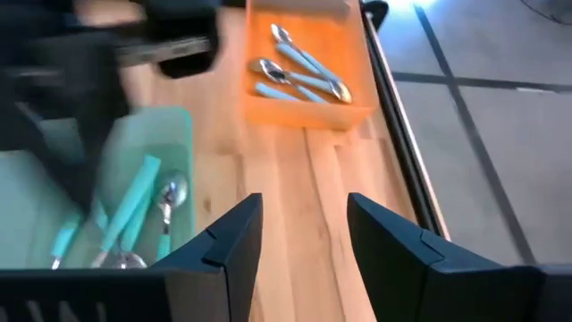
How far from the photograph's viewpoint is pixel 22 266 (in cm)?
29.4

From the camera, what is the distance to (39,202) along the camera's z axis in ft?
1.063

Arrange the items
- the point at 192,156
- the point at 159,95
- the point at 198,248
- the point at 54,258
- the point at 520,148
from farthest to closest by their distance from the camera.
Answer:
the point at 520,148 → the point at 159,95 → the point at 192,156 → the point at 54,258 → the point at 198,248

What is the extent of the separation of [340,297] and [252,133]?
239 millimetres

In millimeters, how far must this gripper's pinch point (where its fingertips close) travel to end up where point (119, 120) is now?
126

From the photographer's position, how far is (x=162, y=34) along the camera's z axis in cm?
16.2

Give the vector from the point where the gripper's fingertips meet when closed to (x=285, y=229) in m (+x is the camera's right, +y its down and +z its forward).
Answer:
(-0.009, 0.066, 0.250)

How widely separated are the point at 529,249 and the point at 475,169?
43.0 centimetres

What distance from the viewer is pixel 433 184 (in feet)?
4.648

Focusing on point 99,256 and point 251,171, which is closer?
point 99,256

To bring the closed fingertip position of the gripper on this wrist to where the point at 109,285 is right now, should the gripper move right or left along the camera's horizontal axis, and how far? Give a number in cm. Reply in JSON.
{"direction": "left", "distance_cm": 3.2}

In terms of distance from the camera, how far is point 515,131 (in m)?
1.678

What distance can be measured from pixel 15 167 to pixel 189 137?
20.0cm

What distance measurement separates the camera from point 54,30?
14.2 cm

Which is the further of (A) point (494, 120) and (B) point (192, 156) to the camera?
(A) point (494, 120)

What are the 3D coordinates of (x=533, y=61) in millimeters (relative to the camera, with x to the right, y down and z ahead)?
(1753, -704, 2026)

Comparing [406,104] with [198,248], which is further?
[406,104]

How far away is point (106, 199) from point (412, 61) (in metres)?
1.915

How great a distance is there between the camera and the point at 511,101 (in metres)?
1.798

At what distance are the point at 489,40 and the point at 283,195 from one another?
2.405m

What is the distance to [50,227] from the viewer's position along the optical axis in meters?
0.314

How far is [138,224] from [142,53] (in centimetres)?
22.1

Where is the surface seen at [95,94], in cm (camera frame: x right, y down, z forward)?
(-9.5, -3.3, 14.4)

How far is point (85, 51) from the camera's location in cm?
13.0

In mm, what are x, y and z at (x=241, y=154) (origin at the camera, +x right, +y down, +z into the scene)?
(-58, -9, 396)

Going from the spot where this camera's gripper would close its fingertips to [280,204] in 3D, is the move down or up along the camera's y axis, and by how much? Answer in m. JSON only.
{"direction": "down", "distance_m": 0.037}

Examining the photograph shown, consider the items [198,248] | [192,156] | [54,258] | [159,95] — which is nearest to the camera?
[198,248]
